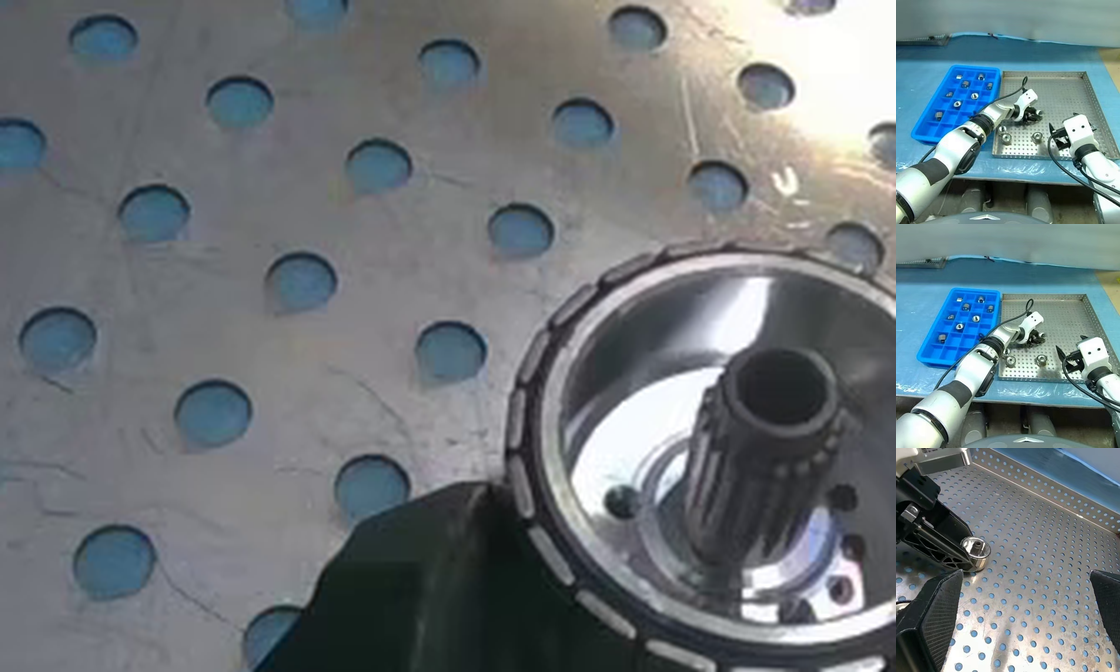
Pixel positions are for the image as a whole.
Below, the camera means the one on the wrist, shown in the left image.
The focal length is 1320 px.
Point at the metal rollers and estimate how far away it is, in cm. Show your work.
Location: (770, 512)
Opposite edges: (730, 588), (786, 346)
Apparent span = √((786 - 730)² + (588 - 346)²) = 248 px
Actual span ≈ 1.9 cm
Distance = focal length × actual span / apparent span = 1320 × 1.9 / 248 = 10.1 cm
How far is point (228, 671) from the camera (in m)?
0.101
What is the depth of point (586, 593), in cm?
9.6
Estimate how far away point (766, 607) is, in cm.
9.7
